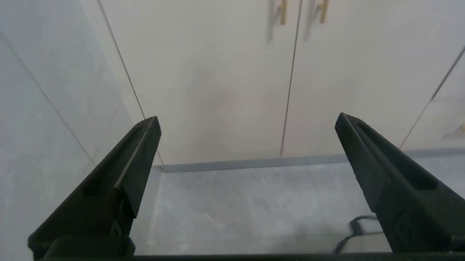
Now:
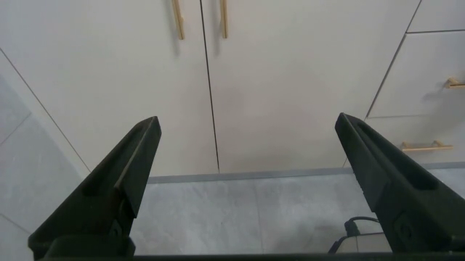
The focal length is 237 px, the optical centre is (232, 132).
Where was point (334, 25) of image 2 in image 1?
[415, 10]
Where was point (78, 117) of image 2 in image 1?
[163, 103]
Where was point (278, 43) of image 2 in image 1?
[362, 28]
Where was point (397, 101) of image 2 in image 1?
[457, 82]
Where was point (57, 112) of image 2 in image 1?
[144, 99]
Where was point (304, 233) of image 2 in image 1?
[364, 211]
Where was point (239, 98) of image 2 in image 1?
[316, 81]
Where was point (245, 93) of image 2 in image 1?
[322, 77]
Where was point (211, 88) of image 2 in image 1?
[293, 73]
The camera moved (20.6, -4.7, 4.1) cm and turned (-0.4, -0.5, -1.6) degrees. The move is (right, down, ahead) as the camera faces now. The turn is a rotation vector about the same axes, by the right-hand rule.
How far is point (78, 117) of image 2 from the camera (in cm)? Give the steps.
Match in image 1: (163, 103)
Lens distortion: small
Without the rotation = (163, 103) rotated by (0.4, 0.5, 1.6) degrees = (166, 100)
Disparity in x = 166 - 78 = 88 px
Pixels from centre = 166 - 232 = -66 px
Depth = (focal length * move right - pixels from centre * move ahead) / disparity = (237 * 20.6 - (-66) * 4.1) / 88 = (4882.2 - (-270.6)) / 88 = 5152.8 / 88 = 58.6 cm
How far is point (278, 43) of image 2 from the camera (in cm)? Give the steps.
Match in image 1: (362, 28)
Lens distortion: small
Without the rotation = (362, 28) rotated by (0.4, 0.5, 1.6) degrees = (368, 29)
Disparity in x = 368 - 278 = 90 px
Pixels from centre = 368 - 232 = 136 px
Depth = (focal length * move right - pixels from centre * move ahead) / disparity = (237 * 20.6 - 136 * 4.1) / 90 = (4882.2 - 557.6) / 90 = 4324.6 / 90 = 48.1 cm
